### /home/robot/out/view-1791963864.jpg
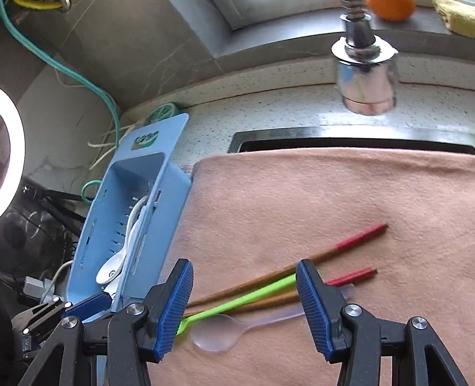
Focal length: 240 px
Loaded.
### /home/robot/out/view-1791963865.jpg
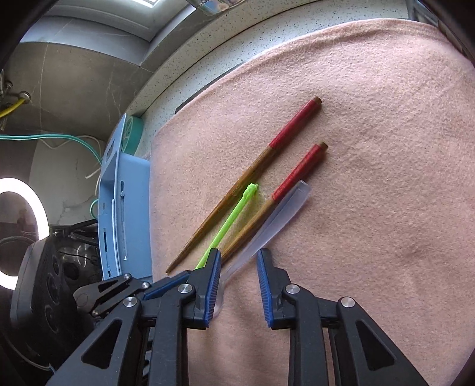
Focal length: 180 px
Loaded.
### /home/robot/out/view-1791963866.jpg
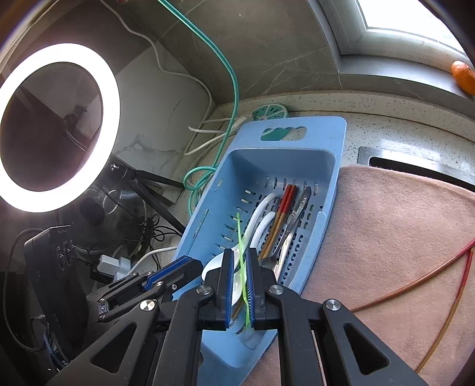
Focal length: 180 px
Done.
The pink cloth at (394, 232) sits 146 millimetres from the camera.
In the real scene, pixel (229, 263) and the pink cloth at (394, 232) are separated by 183 millimetres, point to point.
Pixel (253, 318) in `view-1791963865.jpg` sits 121 millimetres from the camera.
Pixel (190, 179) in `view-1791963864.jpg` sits 323 millimetres from the camera.
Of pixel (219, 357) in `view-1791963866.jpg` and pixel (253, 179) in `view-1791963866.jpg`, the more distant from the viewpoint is pixel (253, 179) in `view-1791963866.jpg`.
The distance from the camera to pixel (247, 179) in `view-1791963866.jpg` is 316 millimetres.
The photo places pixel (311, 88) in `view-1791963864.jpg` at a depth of 337 millimetres.
